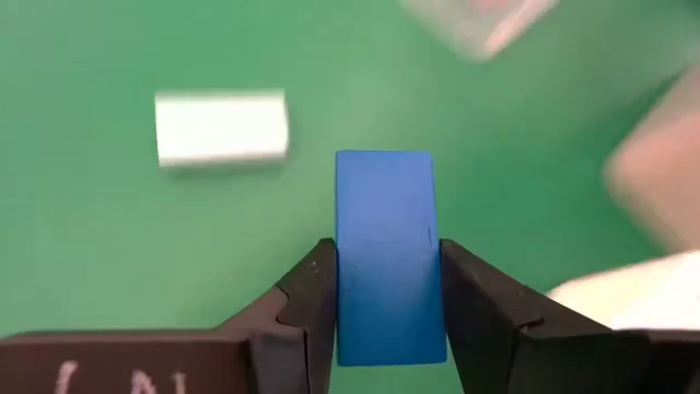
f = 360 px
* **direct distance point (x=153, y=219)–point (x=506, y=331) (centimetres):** 14.9
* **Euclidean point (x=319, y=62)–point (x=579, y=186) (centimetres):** 17.2
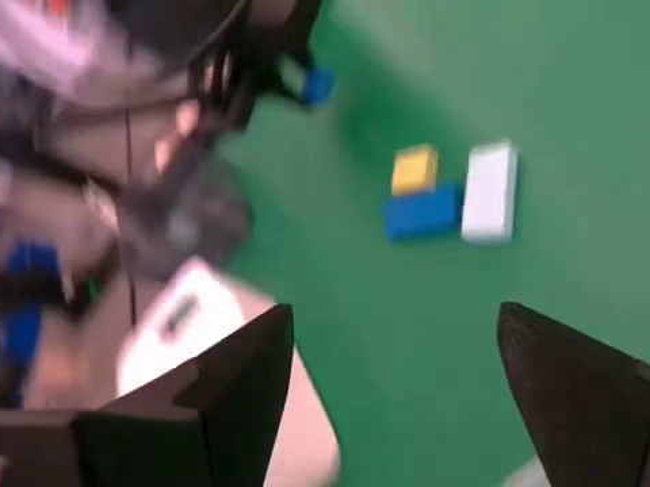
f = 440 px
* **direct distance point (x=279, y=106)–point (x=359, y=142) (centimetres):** 17.8
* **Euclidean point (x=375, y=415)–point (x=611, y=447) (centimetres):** 24.8
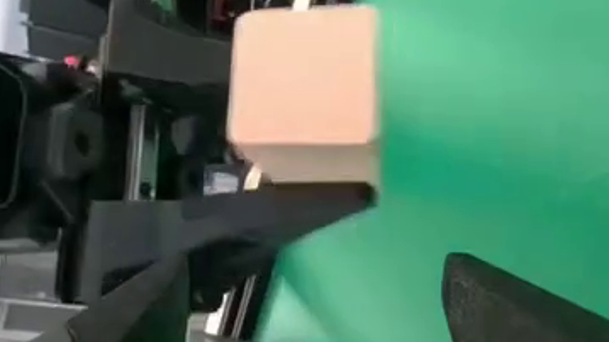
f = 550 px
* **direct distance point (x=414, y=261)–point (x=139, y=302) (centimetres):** 29.8
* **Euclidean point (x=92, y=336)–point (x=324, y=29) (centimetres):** 7.4
